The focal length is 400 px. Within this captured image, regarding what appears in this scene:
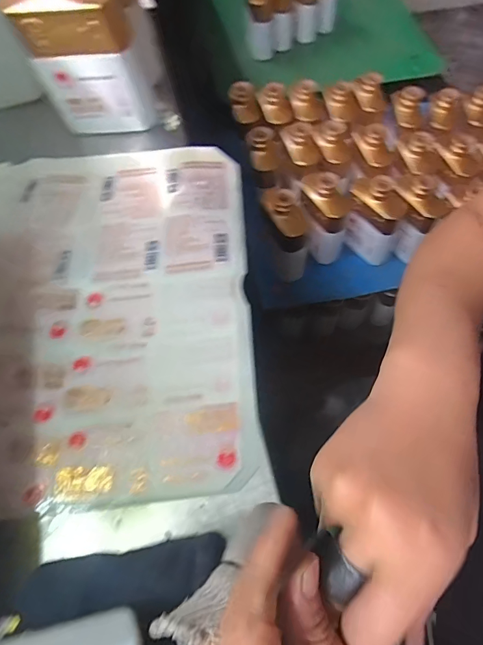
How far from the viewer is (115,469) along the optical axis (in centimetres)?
35.0

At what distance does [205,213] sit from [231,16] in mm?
921

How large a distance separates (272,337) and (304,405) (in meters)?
0.43

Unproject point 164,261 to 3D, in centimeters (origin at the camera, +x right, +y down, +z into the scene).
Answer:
(-7.8, -6.2, 44.2)

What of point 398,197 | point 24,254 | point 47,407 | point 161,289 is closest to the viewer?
point 47,407

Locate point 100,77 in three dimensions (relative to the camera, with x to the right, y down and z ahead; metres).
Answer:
(-0.150, -0.267, 0.481)

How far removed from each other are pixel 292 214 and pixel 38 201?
0.37 m

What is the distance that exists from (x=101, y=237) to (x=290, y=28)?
101.5cm

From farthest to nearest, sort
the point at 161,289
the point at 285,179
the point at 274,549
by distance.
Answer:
the point at 285,179
the point at 161,289
the point at 274,549

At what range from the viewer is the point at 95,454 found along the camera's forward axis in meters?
0.36

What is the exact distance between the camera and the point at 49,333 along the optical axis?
0.42 meters

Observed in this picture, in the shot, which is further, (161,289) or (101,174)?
(101,174)

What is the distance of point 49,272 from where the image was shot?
1.471ft

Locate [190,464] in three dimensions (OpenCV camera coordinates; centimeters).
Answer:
(-4.2, 12.1, 34.4)

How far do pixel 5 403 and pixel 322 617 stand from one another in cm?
34.2

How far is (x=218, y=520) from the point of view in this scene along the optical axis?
316 mm

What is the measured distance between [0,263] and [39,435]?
20.1 centimetres

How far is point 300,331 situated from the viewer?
881mm

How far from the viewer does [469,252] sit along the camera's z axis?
25.1 cm

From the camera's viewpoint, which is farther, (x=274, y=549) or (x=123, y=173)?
(x=123, y=173)

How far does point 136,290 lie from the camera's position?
0.43m

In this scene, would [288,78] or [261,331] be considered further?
[288,78]

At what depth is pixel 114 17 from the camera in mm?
446
